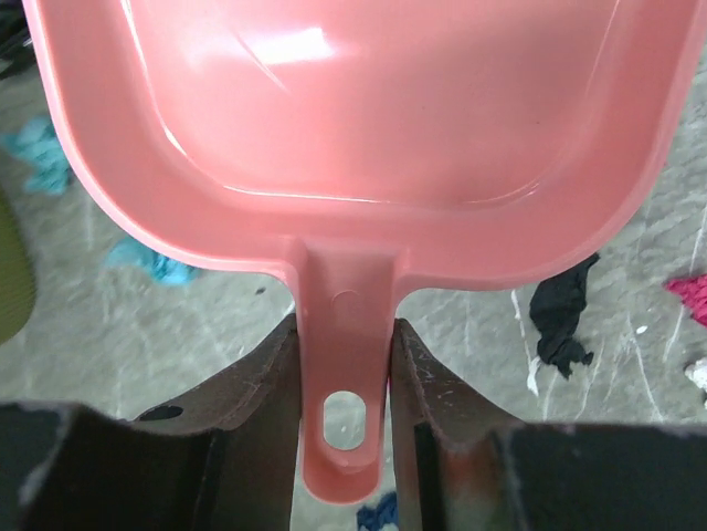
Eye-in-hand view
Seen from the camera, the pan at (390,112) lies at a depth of 13.0 centimeters.
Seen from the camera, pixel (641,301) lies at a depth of 33.4 centimeters.
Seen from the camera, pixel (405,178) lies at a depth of 13.7 centimeters.
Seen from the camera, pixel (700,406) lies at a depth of 35.2 centimeters.
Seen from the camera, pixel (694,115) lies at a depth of 30.2 centimeters.
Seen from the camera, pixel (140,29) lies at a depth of 12.7 centimeters.
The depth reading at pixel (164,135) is 13.7 centimeters.
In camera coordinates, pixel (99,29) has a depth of 12.0 centimeters.
